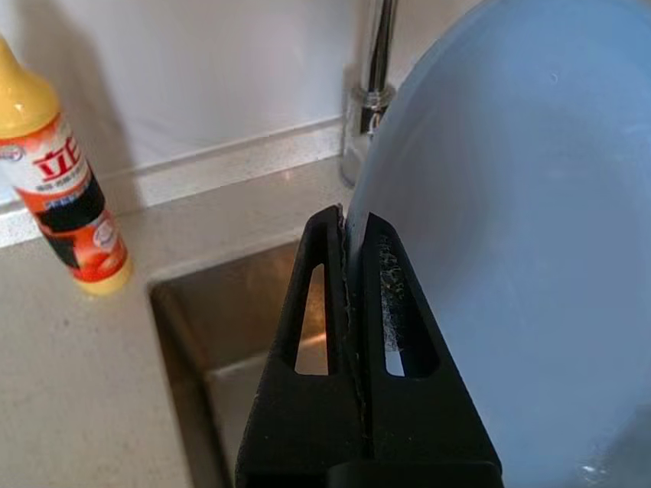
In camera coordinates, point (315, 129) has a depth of 53.6cm.
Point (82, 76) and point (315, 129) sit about 23.5cm from each other.
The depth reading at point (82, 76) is 42.0cm.
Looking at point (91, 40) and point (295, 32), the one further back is point (295, 32).
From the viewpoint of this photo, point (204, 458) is 42.0cm away.
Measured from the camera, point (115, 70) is 42.7cm away.
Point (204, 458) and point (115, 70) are 35.0cm apart.
